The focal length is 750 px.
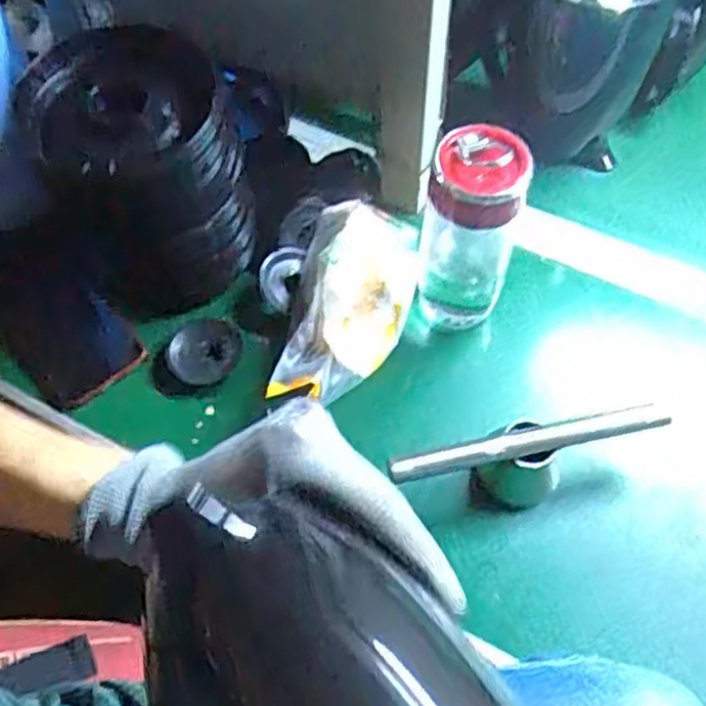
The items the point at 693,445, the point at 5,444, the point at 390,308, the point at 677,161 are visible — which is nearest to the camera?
the point at 5,444

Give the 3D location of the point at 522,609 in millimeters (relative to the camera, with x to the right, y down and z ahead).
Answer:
(119, 181, 531)

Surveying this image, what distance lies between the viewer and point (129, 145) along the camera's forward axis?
0.537 metres

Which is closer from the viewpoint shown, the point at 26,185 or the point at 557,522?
the point at 557,522

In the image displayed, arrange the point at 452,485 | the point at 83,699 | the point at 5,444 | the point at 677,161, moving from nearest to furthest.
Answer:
the point at 5,444
the point at 83,699
the point at 452,485
the point at 677,161

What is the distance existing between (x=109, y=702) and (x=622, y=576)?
0.353 meters

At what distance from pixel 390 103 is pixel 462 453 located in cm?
35.3

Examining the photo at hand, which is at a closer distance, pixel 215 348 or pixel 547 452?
pixel 547 452

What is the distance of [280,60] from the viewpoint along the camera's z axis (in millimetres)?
643

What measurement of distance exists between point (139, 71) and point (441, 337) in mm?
322

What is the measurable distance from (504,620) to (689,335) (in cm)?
47.0

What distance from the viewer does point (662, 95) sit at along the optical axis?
2.353ft

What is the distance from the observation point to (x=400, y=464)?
19.90 inches

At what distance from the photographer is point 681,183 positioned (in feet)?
2.509

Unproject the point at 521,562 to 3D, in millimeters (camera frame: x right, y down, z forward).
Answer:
(121, 150, 542)

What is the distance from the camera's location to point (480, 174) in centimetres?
51.0

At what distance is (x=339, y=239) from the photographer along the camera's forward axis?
612 millimetres

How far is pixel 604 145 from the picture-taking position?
2.390 feet

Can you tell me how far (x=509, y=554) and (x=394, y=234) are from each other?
0.918 feet

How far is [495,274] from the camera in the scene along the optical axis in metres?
0.589

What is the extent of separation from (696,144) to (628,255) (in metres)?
0.127

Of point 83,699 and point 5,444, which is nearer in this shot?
point 5,444

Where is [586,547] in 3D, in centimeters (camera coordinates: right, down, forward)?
(17.0, 14.2, 54.9)
